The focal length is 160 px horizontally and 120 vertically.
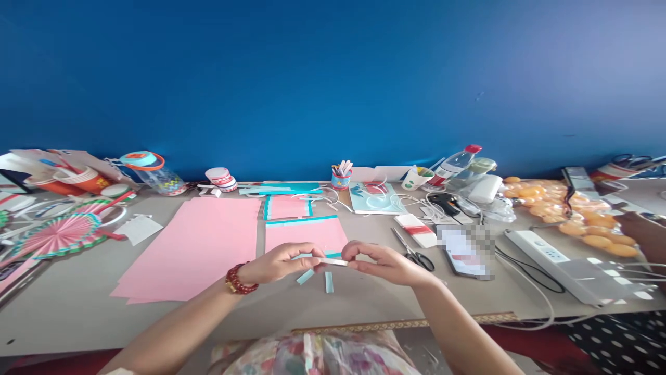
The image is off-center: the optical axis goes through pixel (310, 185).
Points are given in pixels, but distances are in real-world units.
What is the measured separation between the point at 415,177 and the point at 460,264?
1.079 ft

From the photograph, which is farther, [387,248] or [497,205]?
[497,205]

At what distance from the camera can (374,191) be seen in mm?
578

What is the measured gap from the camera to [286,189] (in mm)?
570

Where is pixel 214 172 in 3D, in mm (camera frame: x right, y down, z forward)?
(-296, -54, 500)

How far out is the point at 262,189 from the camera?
552mm

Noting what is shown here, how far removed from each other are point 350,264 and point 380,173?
1.401ft

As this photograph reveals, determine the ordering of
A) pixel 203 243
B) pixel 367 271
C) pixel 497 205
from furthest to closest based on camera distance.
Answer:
pixel 497 205 → pixel 203 243 → pixel 367 271

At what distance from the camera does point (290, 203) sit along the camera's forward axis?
0.518m

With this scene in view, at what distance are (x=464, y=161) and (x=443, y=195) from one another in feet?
0.515

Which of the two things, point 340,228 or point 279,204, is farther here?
point 279,204

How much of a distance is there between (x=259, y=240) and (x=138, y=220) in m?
0.358

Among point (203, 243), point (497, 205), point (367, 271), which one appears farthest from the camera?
point (497, 205)

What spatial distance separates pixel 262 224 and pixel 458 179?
72.6 cm

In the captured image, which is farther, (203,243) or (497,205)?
(497,205)

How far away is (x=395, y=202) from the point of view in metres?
0.541

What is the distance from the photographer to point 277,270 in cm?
24.1

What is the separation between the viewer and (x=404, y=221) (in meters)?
0.477

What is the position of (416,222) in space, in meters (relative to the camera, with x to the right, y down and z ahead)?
(0.309, 0.141, 0.475)

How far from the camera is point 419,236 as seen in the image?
436 millimetres

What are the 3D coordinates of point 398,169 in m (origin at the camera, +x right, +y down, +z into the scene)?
(0.309, -0.073, 0.572)

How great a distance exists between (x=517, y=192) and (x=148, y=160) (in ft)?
3.870

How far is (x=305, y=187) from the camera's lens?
586mm
